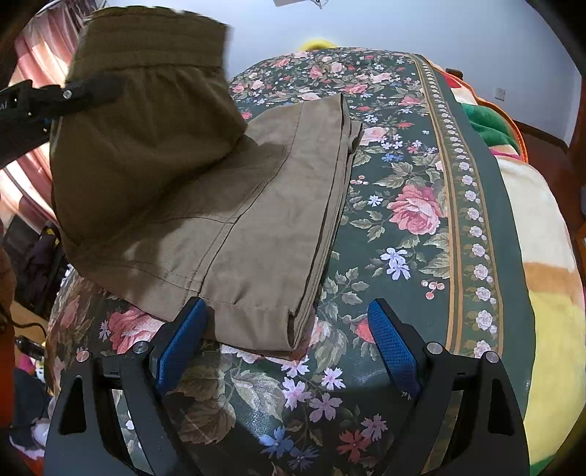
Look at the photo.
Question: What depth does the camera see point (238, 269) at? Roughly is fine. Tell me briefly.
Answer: Roughly 5 inches from the viewpoint.

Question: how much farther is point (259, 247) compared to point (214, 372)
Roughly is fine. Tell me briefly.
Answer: 2 inches, approximately.

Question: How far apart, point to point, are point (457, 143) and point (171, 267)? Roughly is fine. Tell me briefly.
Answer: Estimated: 12 inches.

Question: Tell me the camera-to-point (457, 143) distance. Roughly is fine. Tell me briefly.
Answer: That's 7 inches.

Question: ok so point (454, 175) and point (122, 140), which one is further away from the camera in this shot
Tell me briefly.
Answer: Point (454, 175) is further away.

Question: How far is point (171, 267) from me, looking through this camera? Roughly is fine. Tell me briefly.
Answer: About 5 inches.

